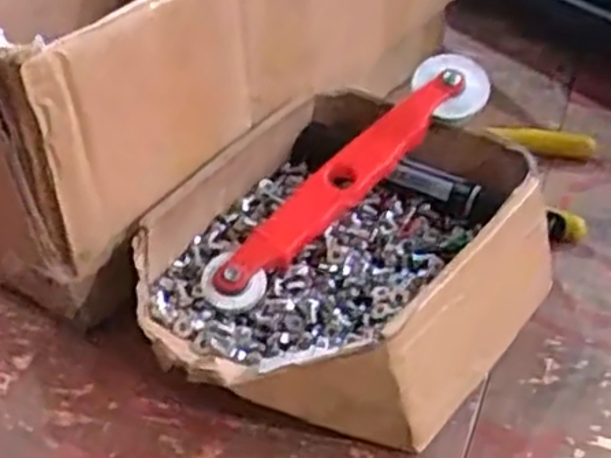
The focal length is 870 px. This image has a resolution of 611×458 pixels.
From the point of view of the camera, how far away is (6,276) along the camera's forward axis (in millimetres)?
474

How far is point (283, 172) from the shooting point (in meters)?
0.516

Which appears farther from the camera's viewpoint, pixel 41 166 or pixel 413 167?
pixel 413 167

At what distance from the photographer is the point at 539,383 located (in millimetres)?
422

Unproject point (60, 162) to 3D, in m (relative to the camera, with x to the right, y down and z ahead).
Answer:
(-0.108, -0.030, 0.390)

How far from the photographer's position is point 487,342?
1.364ft

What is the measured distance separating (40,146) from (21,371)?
126mm

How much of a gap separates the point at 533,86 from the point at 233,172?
0.267 metres

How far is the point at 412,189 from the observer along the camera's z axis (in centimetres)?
49.4

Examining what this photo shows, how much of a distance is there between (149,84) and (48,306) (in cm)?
14.0

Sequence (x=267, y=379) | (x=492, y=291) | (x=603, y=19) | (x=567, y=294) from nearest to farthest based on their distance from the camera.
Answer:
(x=267, y=379)
(x=492, y=291)
(x=567, y=294)
(x=603, y=19)

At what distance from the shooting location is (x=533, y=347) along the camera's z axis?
1.438 feet

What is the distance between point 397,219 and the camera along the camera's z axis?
0.487 m

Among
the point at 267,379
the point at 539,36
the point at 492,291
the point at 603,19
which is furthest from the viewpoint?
the point at 539,36

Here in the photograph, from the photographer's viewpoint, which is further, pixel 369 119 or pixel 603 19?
pixel 603 19

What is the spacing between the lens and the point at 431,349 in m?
0.385

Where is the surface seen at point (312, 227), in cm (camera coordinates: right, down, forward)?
(0.4, -0.1, 45.8)

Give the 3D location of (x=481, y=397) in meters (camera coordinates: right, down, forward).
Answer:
(0.085, 0.081, 0.416)

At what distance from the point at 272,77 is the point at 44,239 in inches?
6.48

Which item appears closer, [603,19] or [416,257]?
[416,257]

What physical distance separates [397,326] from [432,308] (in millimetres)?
24

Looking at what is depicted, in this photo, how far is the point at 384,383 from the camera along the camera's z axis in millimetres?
364

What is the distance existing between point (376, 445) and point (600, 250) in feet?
0.619
